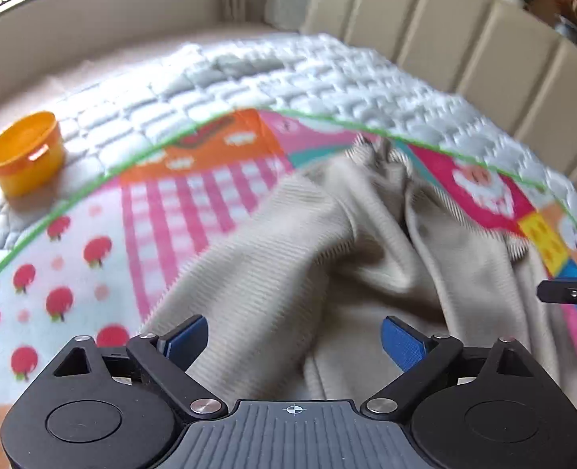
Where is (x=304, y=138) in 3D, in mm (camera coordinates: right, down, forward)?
(19, -121, 363)

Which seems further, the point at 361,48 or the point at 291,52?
the point at 361,48

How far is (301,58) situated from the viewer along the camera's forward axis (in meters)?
0.584

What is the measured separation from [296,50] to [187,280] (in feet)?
2.155

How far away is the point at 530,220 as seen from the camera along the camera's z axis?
0.352 meters

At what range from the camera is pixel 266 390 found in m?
0.167

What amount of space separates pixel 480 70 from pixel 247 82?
55.7 centimetres

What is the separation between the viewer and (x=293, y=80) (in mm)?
508

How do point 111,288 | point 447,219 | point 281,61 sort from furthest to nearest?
point 281,61 > point 447,219 > point 111,288

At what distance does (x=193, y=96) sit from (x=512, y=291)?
1.643ft

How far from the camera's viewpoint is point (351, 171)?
0.258m

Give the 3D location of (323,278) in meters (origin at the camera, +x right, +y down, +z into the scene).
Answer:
(0.024, 0.030, 0.204)

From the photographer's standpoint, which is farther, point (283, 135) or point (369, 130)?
point (369, 130)

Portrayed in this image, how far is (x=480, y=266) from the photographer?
0.771 feet

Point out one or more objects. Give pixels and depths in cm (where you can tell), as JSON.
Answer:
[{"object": "beige ribbed garment", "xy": [293, 263], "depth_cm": 19.5}, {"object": "beige padded headboard", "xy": [492, 47], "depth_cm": 48.1}, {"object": "orange plastic tub", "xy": [25, 153]}, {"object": "white quilted bed cover", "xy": [333, 83], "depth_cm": 51.7}, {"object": "colourful patchwork blanket", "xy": [73, 287], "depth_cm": 20.0}]

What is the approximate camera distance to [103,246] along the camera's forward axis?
0.223m

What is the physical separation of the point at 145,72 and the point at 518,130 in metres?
0.844

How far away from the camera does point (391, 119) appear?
1.506 ft
